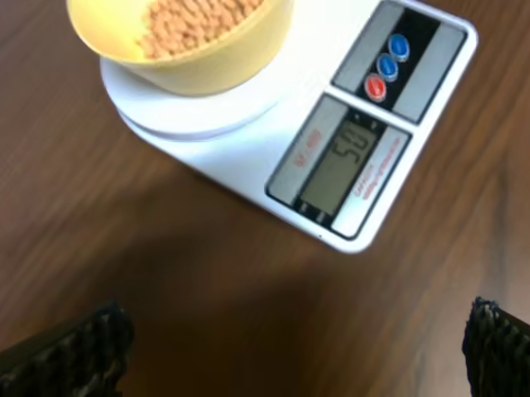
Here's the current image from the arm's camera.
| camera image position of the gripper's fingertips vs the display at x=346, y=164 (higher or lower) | lower |
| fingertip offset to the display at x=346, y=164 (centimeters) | right 3, up 0 and forward 11 |
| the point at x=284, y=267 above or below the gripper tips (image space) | above |
